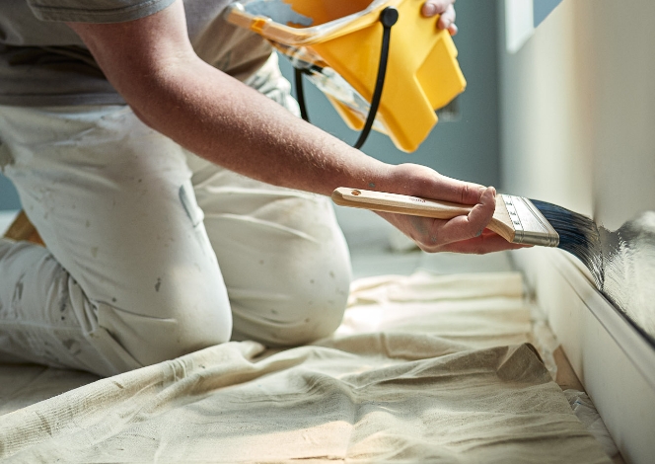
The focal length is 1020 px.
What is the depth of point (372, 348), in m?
1.333
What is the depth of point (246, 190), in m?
1.488
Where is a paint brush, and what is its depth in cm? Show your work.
Pixel: (503, 220)
Edges: (335, 191), (598, 238)
Apparent span = √((598 − 335)² + (238 − 191)²) = 267 px
True span ≈ 26.9 cm
Depth = focal length × true span ÷ apparent span = 1020 × 26.9 ÷ 267 = 102.8 cm
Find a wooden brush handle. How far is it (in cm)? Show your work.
Pixel: (420, 206)
Edges: (331, 194), (511, 222)
Apparent span = √((511 − 331)² + (222 − 194)²) = 182 px
True span ≈ 17.6 cm
Depth = focal length × true span ÷ apparent span = 1020 × 17.6 ÷ 182 = 98.6 cm
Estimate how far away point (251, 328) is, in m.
1.436
